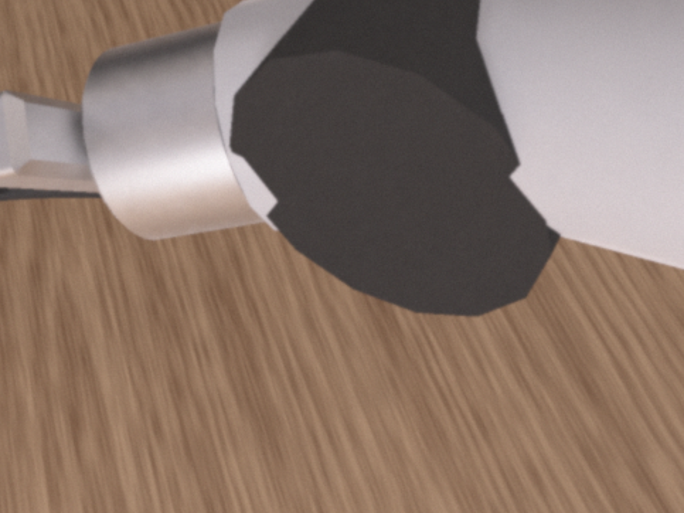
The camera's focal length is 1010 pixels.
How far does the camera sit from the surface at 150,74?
34.6 centimetres
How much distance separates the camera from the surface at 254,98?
30.4 centimetres
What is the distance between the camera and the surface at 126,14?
112.8 centimetres
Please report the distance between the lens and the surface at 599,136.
24.6 centimetres
